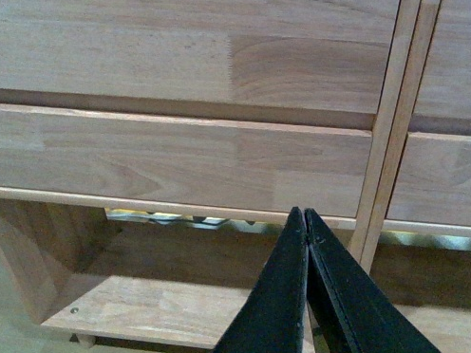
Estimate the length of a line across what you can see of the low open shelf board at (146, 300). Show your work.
Real size: about 12.9 cm
Opposite edges: (143, 340), (149, 279)
Size in pixels = sqrt((149 - 143)^2 + (340 - 279)^2) = 61 px
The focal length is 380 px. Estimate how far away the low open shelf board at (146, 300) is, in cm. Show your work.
Distance = focal length * real size / size in pixels = 380 * 12.9 / 61 = 80.4 cm
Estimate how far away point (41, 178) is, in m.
0.517
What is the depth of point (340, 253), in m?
0.079
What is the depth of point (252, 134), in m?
0.442
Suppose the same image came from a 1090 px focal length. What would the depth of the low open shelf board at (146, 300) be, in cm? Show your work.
Distance = focal length * real size / size in pixels = 1090 * 12.9 / 61 = 230.5 cm
